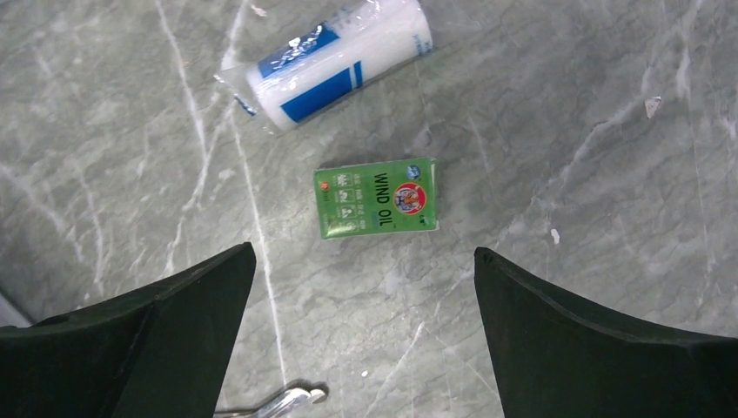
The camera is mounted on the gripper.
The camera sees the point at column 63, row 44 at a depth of 20.0 cm.
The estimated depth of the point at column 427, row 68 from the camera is 18.3 cm.
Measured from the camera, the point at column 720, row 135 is 17.4 cm away.
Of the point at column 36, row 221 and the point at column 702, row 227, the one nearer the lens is the point at column 702, row 227.
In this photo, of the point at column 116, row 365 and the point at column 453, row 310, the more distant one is the point at column 453, row 310.
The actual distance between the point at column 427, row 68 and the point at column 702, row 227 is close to 15.5 cm.
